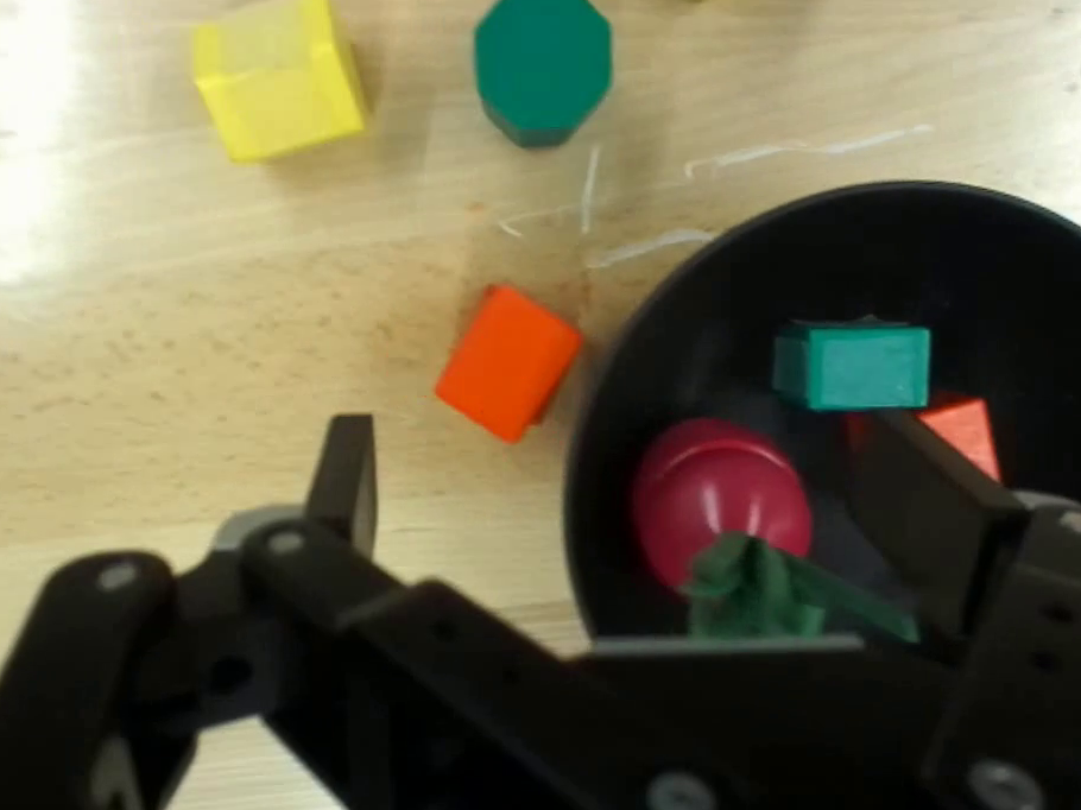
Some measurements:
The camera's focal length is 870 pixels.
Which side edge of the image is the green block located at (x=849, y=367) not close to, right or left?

left

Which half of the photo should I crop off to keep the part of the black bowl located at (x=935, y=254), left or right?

left

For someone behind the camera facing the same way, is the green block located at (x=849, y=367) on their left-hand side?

no

